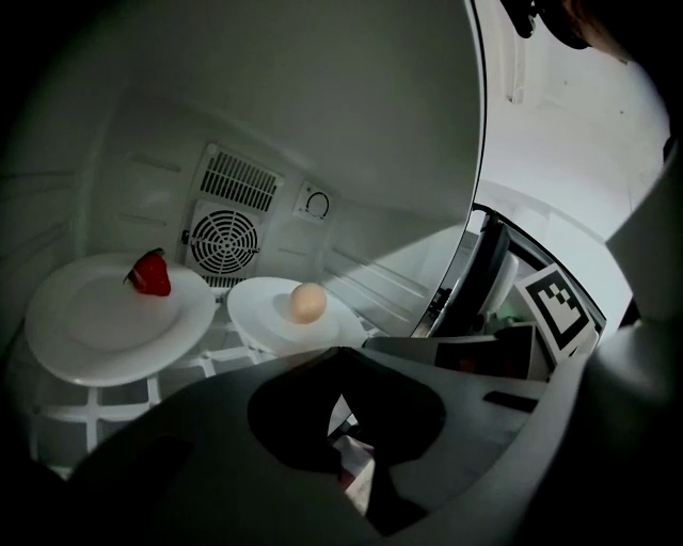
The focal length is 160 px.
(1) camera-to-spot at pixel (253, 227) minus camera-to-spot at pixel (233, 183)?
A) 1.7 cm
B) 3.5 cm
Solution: B
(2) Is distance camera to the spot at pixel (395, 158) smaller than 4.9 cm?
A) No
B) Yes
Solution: A
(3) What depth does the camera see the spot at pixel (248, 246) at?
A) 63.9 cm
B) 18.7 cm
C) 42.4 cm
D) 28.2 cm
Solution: B
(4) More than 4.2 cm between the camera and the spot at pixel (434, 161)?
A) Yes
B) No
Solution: A
